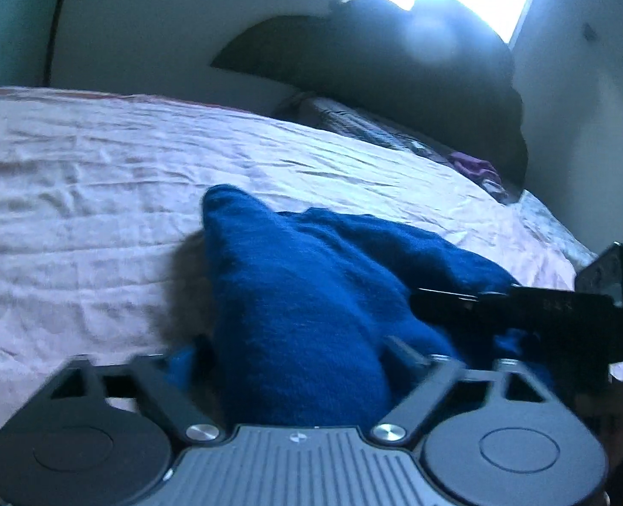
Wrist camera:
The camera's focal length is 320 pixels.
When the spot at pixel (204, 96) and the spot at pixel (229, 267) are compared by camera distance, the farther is the spot at pixel (204, 96).
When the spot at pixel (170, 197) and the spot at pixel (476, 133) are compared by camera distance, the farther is the spot at pixel (476, 133).
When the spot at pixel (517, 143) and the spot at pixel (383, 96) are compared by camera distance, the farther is the spot at pixel (517, 143).
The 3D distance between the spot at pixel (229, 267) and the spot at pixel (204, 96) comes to 125.3 centimetres.
